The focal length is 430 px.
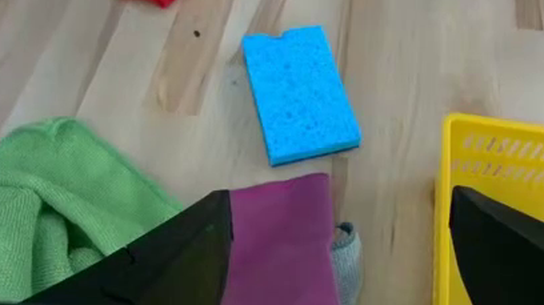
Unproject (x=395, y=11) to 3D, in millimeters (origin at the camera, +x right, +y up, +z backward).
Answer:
(104, 119, -355)

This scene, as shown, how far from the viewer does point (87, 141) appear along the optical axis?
1.001ft

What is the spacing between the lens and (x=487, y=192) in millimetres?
282

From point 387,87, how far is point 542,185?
0.126 m

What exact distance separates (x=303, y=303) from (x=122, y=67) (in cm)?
23.5

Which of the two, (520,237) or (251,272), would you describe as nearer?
(520,237)

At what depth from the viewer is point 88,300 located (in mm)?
61

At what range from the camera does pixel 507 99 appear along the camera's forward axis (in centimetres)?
31.3

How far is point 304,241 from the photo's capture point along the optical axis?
22.1 centimetres

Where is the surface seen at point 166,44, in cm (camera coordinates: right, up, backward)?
(-8.2, 8.5, -34.7)

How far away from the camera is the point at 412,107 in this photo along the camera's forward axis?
0.314 metres

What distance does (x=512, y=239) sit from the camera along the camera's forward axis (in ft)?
0.248

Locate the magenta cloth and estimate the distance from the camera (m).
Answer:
(278, 276), 0.207 m

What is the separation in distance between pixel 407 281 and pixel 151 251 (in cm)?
22.0

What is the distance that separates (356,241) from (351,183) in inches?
2.41

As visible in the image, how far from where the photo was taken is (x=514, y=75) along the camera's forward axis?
322mm

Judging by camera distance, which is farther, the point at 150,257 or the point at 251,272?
the point at 251,272

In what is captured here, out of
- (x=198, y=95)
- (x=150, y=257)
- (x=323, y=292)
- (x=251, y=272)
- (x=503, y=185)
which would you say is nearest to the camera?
(x=150, y=257)
